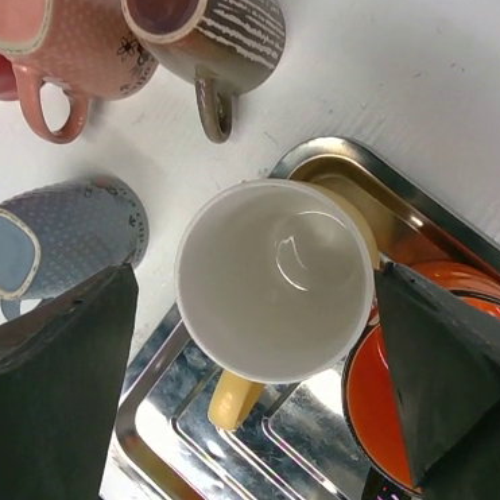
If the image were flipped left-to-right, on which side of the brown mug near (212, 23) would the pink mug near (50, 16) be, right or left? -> right
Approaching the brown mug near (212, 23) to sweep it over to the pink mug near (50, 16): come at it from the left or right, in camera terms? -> right
